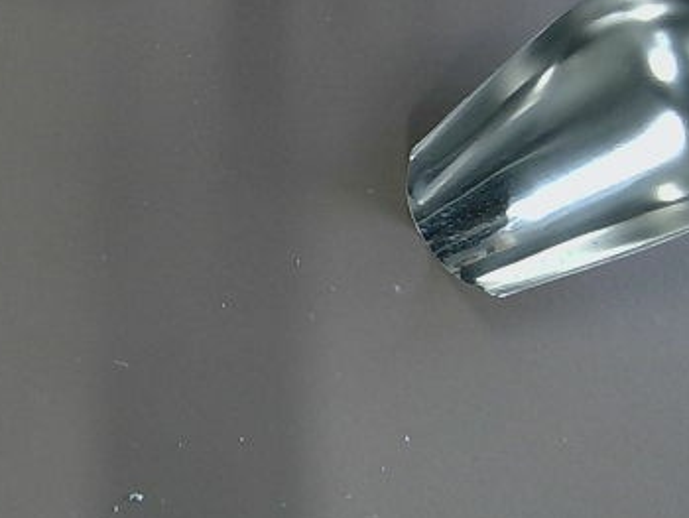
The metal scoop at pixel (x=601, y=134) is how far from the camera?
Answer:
around 0.362 m
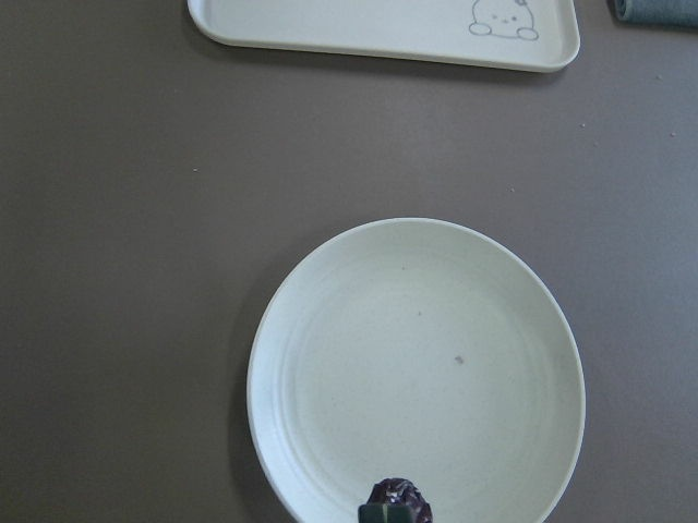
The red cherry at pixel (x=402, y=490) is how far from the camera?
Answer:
around 0.150 m
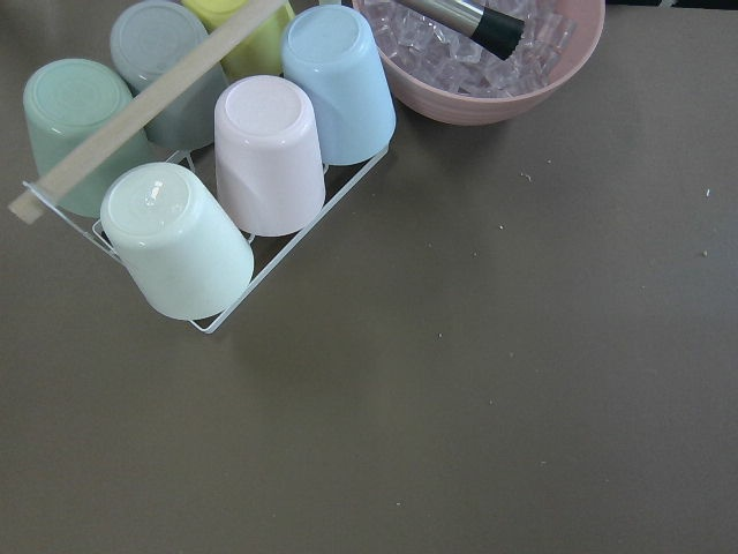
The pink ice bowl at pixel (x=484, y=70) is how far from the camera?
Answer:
around 0.455 m
